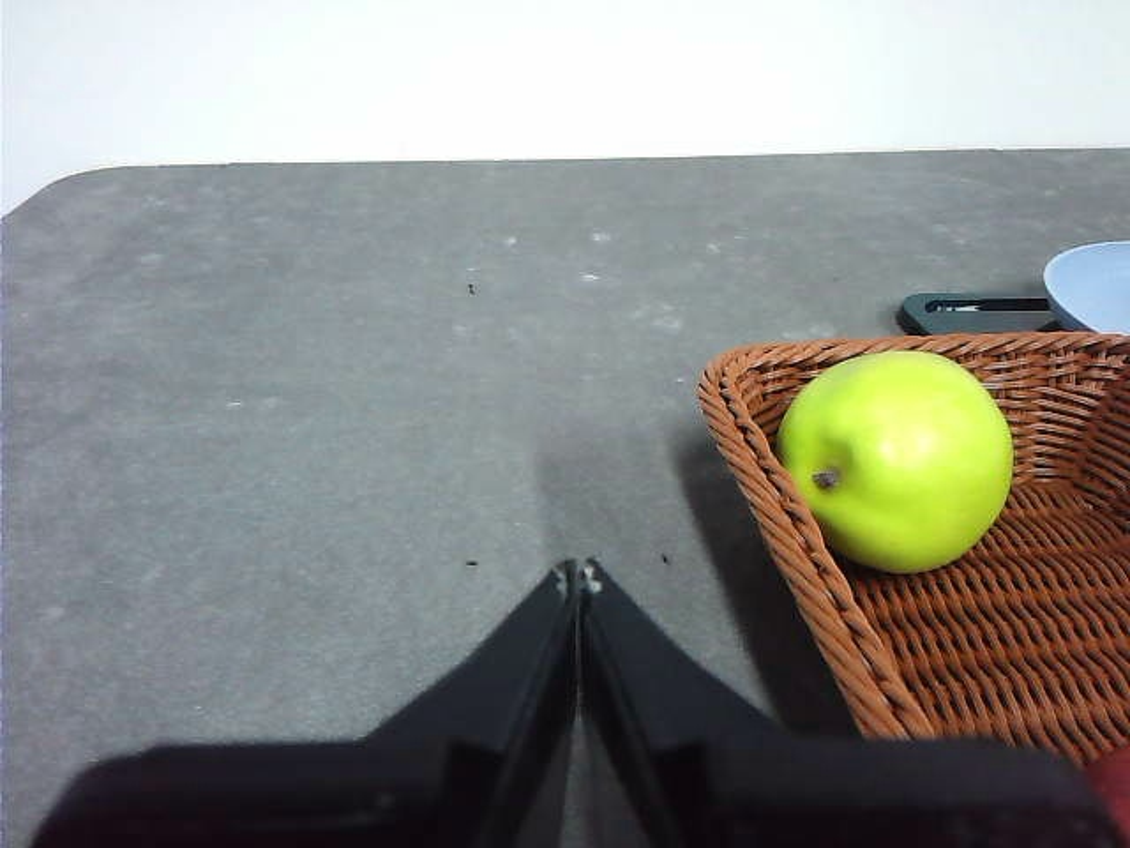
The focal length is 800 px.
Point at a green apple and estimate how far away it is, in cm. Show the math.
Position in the image: (899, 460)
Endpoints: (838, 364), (967, 549)
Span in the image = √((967 - 838)² + (549 - 364)²) = 226 px
Real span ≈ 7.2 cm
Depth = focal length × real span / span in the image = 800 × 7.2 / 226 = 25.5 cm
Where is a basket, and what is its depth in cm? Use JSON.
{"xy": [795, 513], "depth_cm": 23.0}
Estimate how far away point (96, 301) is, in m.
0.480
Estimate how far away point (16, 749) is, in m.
0.236
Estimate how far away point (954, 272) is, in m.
0.545
